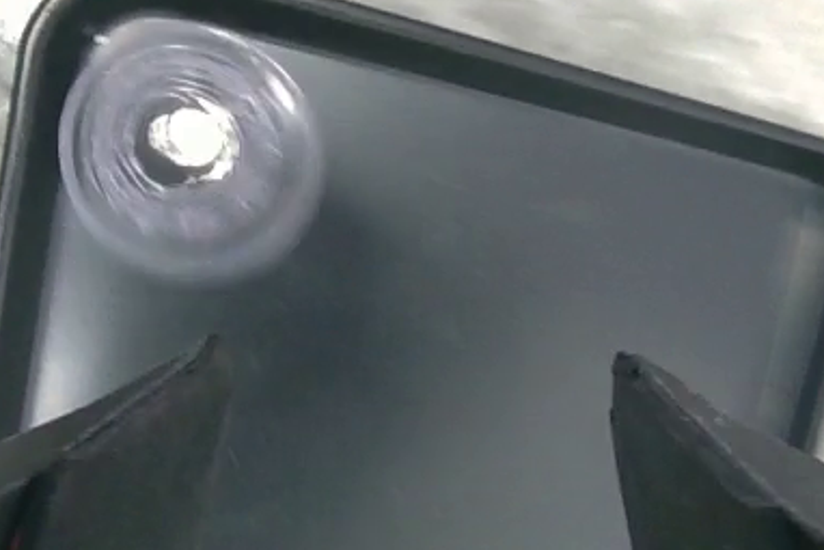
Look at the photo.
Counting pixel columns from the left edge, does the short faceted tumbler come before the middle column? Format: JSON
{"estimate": "yes"}

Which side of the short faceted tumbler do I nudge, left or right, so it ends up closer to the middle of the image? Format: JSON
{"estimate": "left"}

